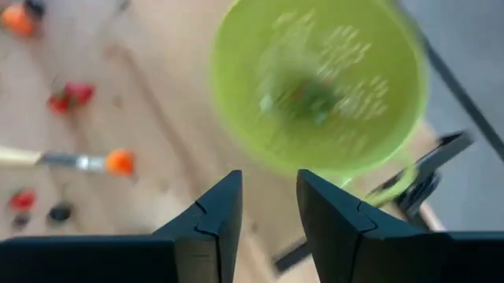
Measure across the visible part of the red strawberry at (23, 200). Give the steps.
Real size ≈ 2.6 cm
Endpoints: (16, 193), (31, 207)
Apparent size = √((31 - 16)² + (207 - 193)²) = 21 px
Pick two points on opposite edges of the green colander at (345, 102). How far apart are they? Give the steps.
Real size ≈ 14.3 cm
Endpoints: (216, 102), (425, 102)
Apparent size = 425 - 216 = 209 px
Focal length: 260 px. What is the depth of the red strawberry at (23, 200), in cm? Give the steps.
Distance from the camera = focal length × real size / apparent size = 260 × 2.6 / 21 = 32.2 cm
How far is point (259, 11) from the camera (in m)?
0.20
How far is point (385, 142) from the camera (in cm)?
18.1
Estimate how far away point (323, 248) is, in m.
0.08
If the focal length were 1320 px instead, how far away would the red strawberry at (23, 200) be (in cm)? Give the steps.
Distance from the camera = focal length × real size / apparent size = 1320 × 2.6 / 21 = 163.4 cm
